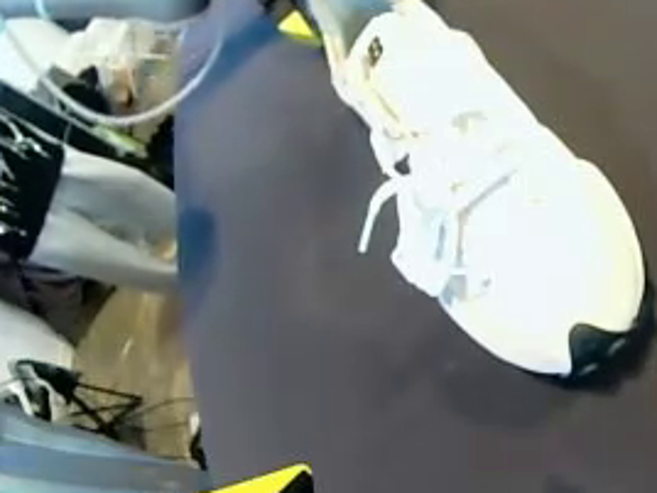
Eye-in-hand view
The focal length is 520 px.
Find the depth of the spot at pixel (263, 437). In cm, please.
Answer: 37.0 cm
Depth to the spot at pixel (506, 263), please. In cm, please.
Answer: 20.7 cm
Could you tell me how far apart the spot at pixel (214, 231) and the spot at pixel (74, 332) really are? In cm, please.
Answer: 295.7 cm
